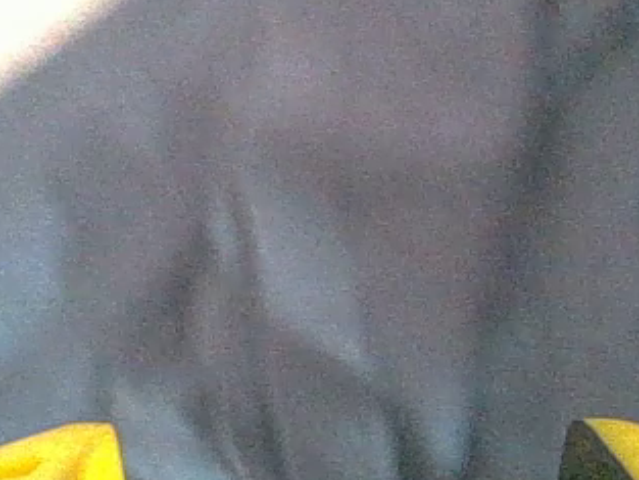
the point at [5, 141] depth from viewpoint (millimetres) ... 225
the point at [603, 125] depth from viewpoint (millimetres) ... 180
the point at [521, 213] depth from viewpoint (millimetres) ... 183
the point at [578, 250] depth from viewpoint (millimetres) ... 179
